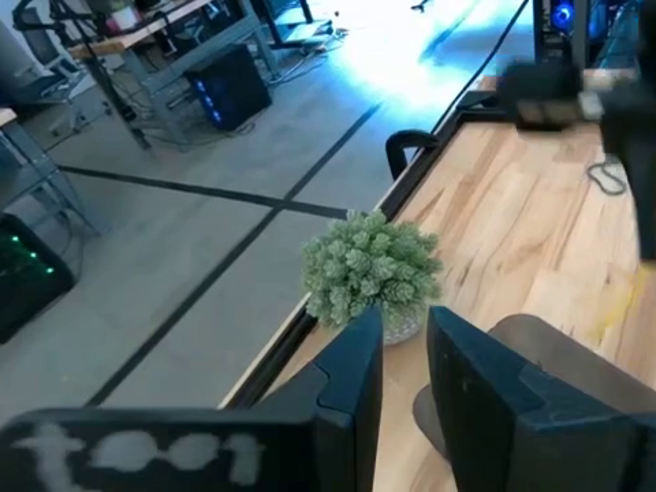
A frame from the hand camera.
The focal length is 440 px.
What is the depth value of the surface at (543, 26)? -> 2.31 m.
Relative to the surface at (294, 340), how far back does the surface at (563, 51) sit? -> 1.73 m.
Need to know how much deeper the surface at (179, 358) is than the surface at (451, 446). -> 1.78 m.
Camera-to-surface at (369, 149) range? -> 2.65 m.
Under 0.3 m from the camera, the surface at (297, 356)? -> No.
What's the as-the-crow-flies distance from the surface at (297, 356) to the surface at (369, 149)? -> 2.25 m.
